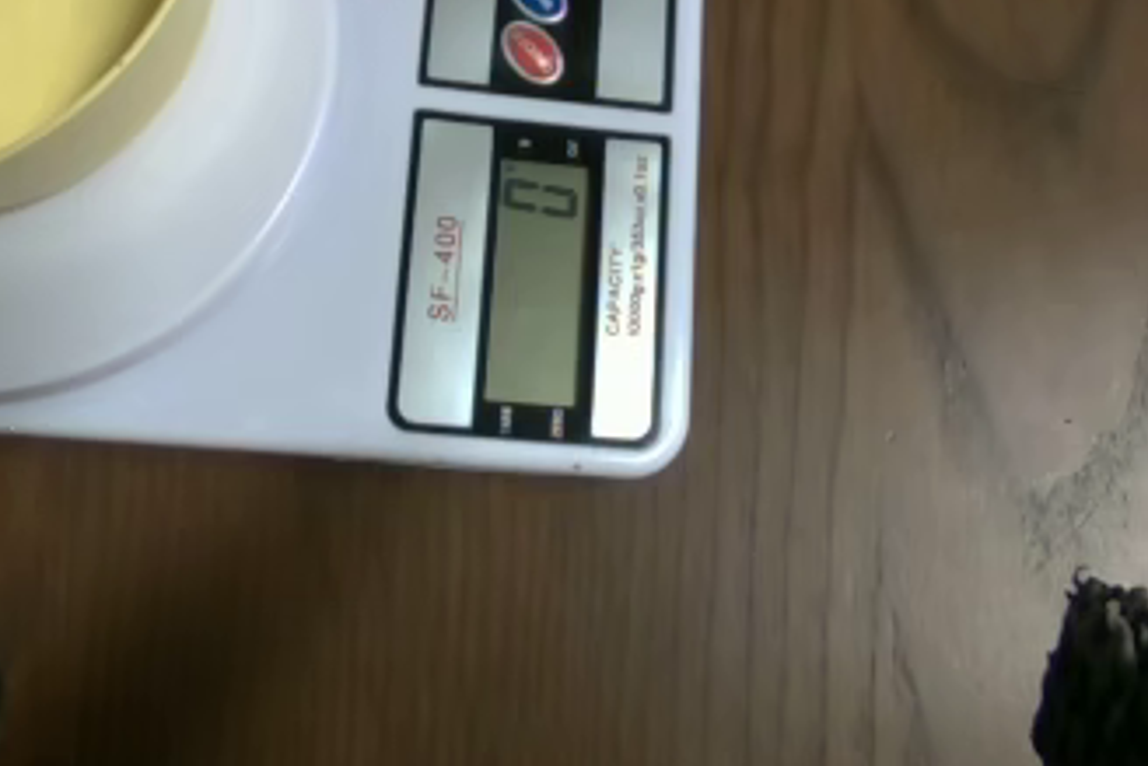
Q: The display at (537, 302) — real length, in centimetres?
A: 5.2 centimetres.
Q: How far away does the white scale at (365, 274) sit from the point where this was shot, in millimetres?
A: 236 millimetres from the camera.
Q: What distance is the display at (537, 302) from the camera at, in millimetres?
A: About 239 millimetres.
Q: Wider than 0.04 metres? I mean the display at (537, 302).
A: No.
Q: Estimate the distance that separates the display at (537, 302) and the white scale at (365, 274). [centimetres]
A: Around 3.6 centimetres.
